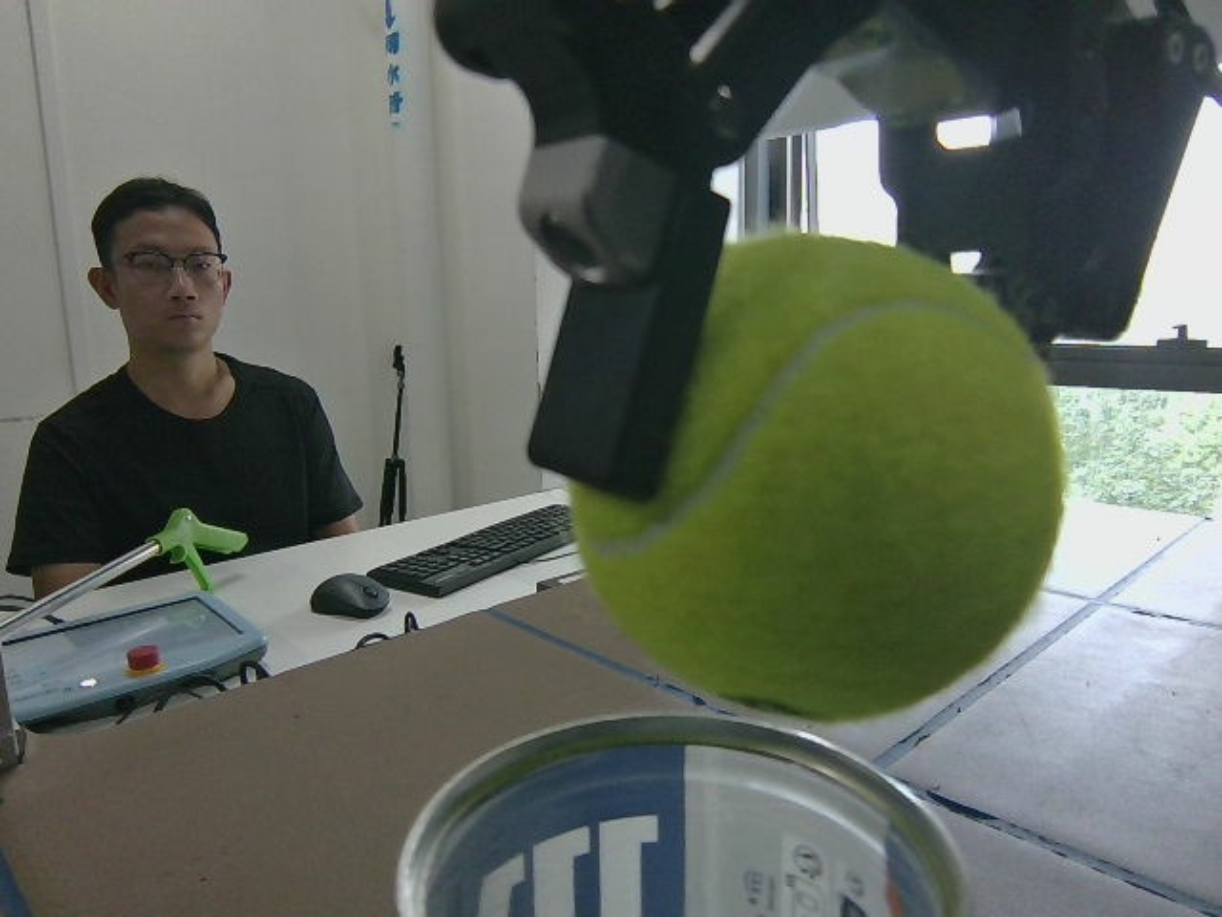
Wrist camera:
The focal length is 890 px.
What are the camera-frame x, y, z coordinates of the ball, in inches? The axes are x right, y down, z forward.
1.6, 0.5, 5.9
